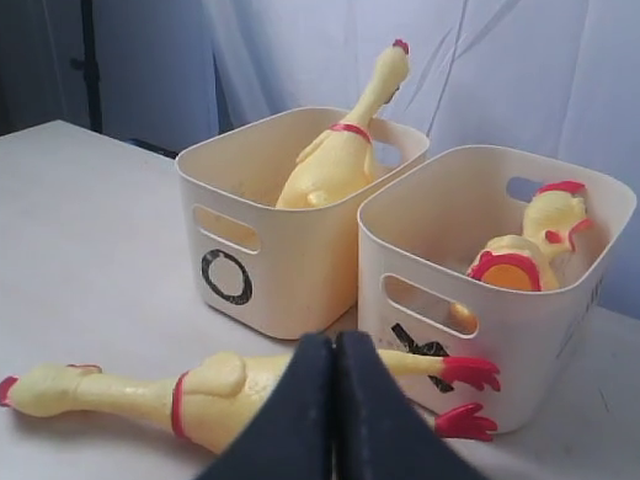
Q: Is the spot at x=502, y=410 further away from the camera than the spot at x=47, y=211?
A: no
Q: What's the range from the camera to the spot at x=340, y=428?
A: That's 10 cm.
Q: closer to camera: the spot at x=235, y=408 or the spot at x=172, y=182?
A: Closer: the spot at x=235, y=408
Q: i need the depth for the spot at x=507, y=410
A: Estimated at 45 cm.
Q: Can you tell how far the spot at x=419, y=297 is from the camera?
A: 46 cm, roughly.
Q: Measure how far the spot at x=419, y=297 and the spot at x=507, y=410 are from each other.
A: About 10 cm apart.
